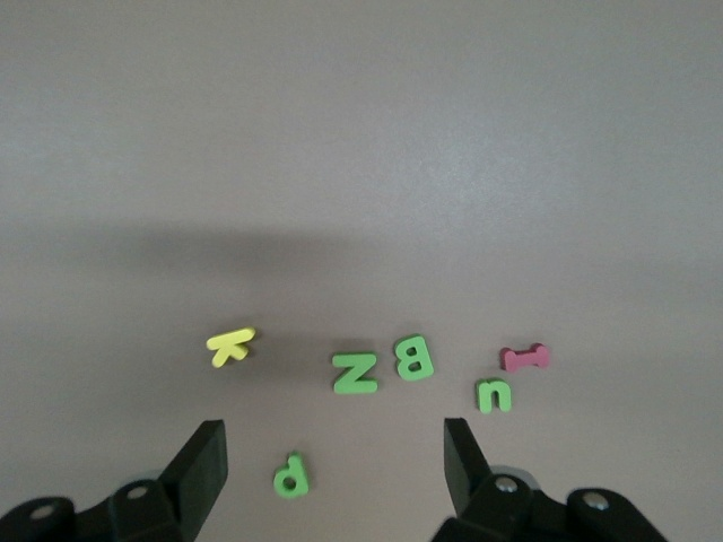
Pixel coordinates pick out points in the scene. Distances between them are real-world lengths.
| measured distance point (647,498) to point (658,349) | 12.1 cm. |
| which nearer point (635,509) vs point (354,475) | Point (635,509). |
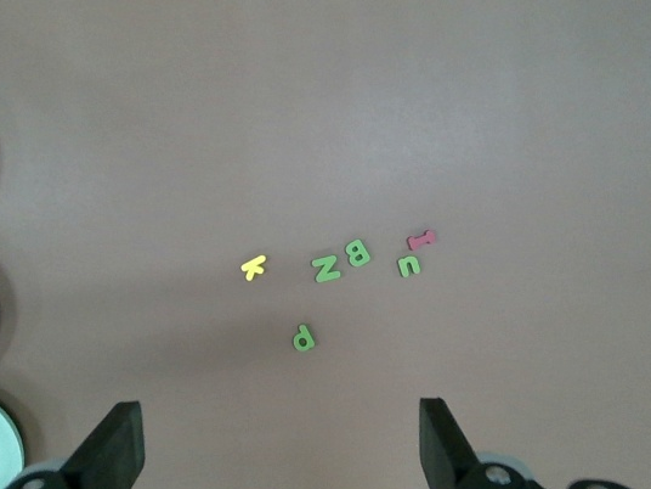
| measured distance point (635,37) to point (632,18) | 2.2 cm. |
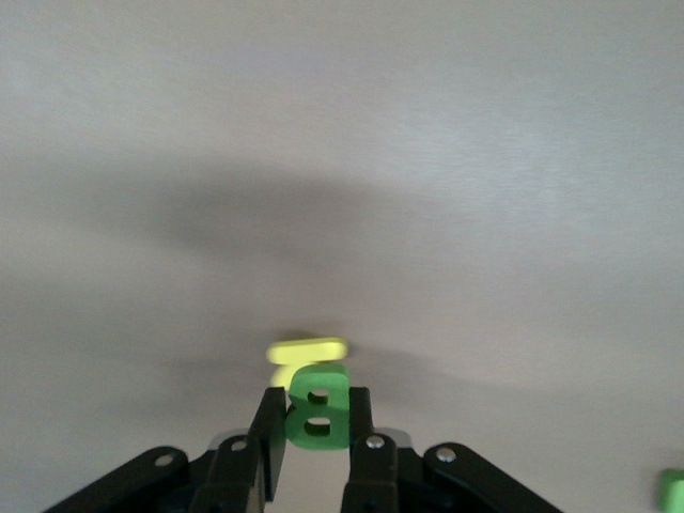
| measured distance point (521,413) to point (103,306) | 20.7 cm. |
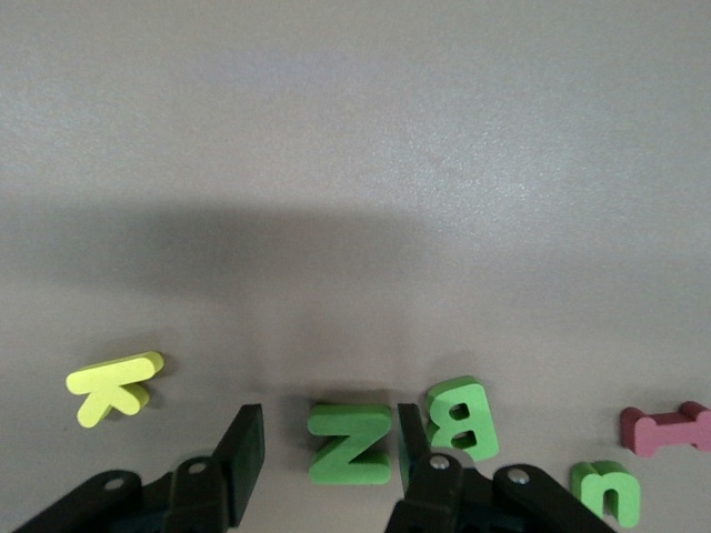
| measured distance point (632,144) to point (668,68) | 2.8 cm. |
